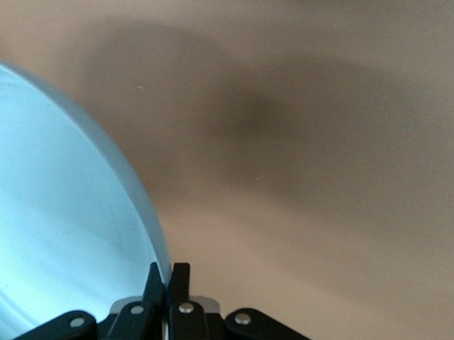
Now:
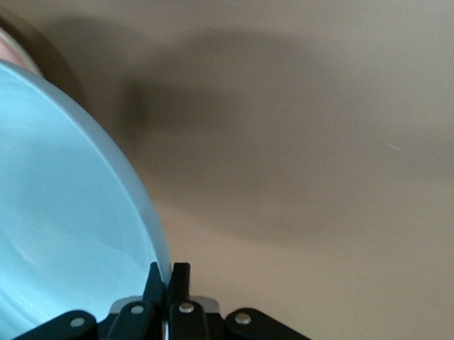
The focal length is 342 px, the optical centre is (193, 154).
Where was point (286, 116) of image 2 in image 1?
[68, 53]
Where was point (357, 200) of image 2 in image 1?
[129, 134]
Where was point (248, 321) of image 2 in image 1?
on the gripper
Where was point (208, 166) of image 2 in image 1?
hidden
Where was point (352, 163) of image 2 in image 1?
[117, 99]
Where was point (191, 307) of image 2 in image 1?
on the gripper
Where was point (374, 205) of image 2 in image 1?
[141, 141]
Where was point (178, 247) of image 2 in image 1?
hidden
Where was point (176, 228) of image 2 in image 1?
hidden
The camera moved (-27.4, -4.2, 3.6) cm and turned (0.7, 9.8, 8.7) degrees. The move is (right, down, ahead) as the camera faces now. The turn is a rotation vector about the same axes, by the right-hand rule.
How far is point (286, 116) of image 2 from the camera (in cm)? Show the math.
In image 1: (68, 53)
Lens distortion: small
Without the rotation = (68, 53) rotated by (-0.7, -9.8, -8.7) degrees = (-18, 75)
Parallax in x = -18 - 286 = -304 px
Pixels from centre = -18 - 193 = -211 px
Depth = (focal length * move right - pixels from centre * move ahead) / parallax = (342 * (-27.4) - (-211) * 3.6) / (-304) = (-9370.8 - (-759.6)) / (-304) = -8611.2 / (-304) = 28.3 cm
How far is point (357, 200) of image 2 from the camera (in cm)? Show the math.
In image 1: (129, 134)
Lens distortion: small
Without the rotation = (129, 134) rotated by (-0.7, -9.8, -8.7) degrees = (64, 152)
Parallax in x = 64 - 357 = -293 px
Pixels from centre = 64 - 193 = -129 px
Depth = (focal length * move right - pixels from centre * move ahead) / parallax = (342 * (-27.4) - (-129) * 3.6) / (-293) = (-9370.8 - (-464.4)) / (-293) = -8906.4 / (-293) = 30.4 cm
